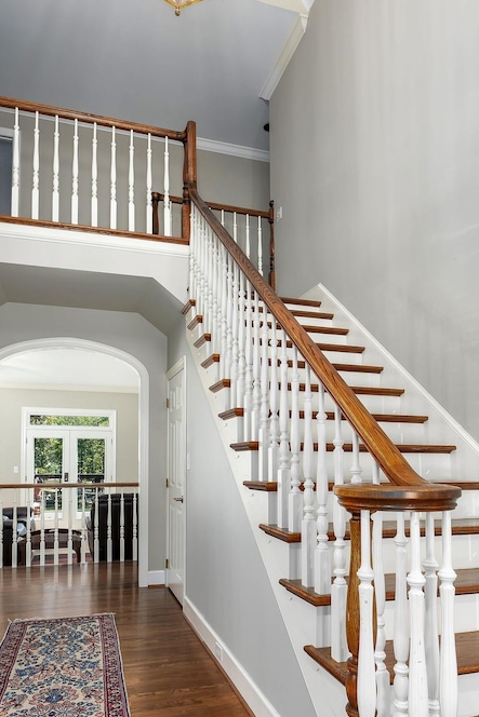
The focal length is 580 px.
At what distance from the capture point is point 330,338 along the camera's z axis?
4357mm

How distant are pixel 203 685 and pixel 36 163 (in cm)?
371

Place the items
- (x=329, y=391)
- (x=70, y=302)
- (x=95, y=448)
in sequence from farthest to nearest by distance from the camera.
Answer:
1. (x=95, y=448)
2. (x=70, y=302)
3. (x=329, y=391)

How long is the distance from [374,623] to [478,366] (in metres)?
1.86

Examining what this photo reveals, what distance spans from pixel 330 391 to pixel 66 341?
13.3 feet

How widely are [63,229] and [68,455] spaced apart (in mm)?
9813

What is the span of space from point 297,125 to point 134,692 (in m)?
4.70

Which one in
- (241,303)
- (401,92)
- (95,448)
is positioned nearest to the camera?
(241,303)

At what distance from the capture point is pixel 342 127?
4579mm

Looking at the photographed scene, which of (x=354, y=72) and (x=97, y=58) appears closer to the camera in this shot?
(x=354, y=72)

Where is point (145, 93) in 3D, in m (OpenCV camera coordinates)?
(-1.00, -2.82, 6.23)

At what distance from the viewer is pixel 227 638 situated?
333 centimetres

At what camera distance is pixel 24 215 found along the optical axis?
6.33 metres

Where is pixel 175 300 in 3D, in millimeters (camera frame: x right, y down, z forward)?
(-507, -459, 4648)

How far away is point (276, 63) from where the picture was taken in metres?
5.79

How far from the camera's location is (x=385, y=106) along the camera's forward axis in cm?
397

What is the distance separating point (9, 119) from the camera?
21.0ft

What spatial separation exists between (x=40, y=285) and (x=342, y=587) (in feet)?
12.2

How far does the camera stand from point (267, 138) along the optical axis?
7.01 meters

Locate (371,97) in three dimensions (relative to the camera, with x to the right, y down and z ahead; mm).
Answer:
(932, -1846, 4158)

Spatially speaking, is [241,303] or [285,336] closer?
[285,336]

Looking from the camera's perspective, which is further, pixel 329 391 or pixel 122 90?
pixel 122 90

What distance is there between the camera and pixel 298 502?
2.41m
